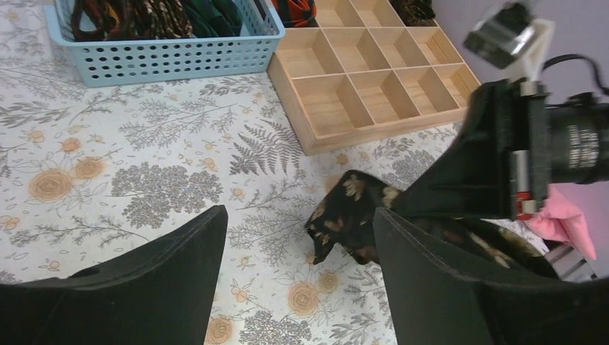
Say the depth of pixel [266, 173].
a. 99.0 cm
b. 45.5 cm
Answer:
b.
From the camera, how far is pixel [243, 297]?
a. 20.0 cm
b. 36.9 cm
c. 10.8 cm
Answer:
b.
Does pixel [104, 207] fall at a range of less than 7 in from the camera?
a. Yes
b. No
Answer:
b.
